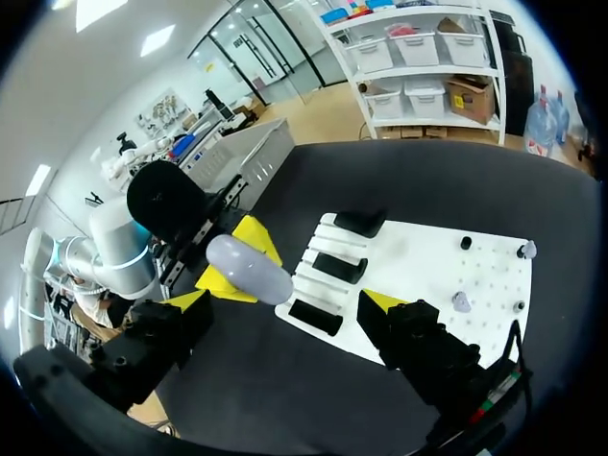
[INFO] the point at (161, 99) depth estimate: 2.752 m
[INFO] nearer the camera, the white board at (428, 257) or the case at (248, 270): the case
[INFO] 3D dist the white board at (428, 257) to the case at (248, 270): 0.185 m
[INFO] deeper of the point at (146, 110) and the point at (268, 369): the point at (146, 110)
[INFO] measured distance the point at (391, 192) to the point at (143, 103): 4.631 m
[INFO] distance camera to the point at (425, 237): 0.202 m
